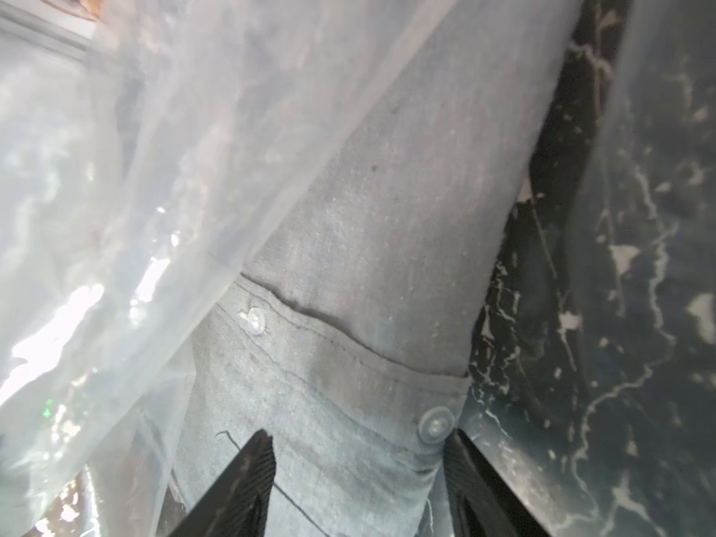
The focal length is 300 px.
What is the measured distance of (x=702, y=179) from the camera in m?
0.072

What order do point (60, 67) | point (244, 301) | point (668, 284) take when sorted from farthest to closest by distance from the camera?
point (60, 67) → point (244, 301) → point (668, 284)

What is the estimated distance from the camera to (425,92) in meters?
0.092

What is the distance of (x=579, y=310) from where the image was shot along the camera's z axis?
0.087 m

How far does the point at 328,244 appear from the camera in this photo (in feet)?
0.368

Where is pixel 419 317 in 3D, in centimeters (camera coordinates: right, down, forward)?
(2.0, 1.5, 9.7)

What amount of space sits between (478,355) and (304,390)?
6.6cm

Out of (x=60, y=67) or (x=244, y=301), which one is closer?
(x=244, y=301)

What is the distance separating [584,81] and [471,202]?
4.5 cm

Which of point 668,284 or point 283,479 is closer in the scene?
point 668,284

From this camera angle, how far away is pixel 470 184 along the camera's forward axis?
0.092 metres

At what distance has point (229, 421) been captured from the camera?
0.149 m

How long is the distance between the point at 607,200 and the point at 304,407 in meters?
0.118

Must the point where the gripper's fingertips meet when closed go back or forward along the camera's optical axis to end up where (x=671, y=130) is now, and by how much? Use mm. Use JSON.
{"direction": "back", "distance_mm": 19}

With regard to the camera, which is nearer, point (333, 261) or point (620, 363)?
point (620, 363)

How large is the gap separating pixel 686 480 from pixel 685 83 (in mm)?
91

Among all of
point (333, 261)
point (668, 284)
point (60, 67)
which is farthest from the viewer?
point (60, 67)

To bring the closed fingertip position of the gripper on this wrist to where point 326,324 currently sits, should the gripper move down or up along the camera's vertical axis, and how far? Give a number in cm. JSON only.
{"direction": "up", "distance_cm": 3.2}

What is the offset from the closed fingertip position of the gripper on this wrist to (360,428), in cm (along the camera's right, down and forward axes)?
(0.0, -0.1, 0.7)

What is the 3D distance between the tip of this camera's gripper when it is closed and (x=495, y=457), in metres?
0.048

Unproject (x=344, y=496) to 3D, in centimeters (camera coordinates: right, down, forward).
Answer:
(-0.5, 7.7, 10.8)

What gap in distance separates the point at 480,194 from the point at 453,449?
7.2 centimetres

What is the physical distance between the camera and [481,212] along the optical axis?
0.304 feet

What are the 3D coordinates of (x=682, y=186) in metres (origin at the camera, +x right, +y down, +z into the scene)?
(0.081, -0.019, 0.074)

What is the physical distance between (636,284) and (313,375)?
10.3cm

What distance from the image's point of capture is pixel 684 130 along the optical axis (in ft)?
0.244

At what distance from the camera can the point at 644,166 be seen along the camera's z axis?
0.079 meters
